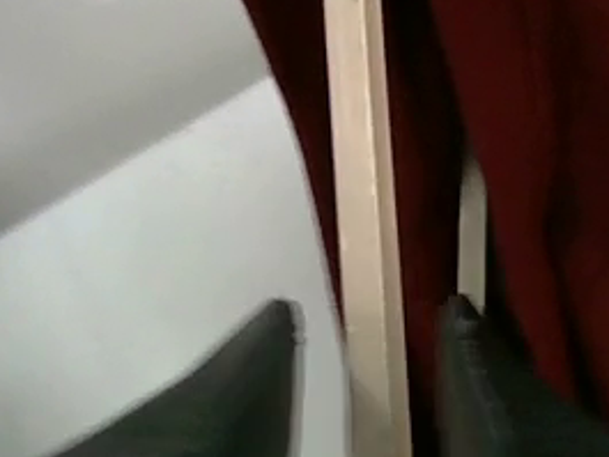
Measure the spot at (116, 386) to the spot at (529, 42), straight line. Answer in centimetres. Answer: Approximately 44.7 centimeters.
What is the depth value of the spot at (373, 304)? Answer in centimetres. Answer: About 13.9 centimeters.
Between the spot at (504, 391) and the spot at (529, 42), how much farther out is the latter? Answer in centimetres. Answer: Around 4.3 centimeters, I think.
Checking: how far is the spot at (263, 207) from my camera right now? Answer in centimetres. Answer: Around 62.5 centimeters.
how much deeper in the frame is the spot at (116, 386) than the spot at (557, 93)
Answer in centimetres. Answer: The gap is 40.2 centimeters.
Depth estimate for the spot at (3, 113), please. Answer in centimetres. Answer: It's roughly 72.4 centimeters from the lens.
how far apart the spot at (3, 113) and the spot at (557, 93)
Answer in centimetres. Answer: Around 64.3 centimeters.
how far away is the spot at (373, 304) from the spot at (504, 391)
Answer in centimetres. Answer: The distance is about 4.1 centimeters.
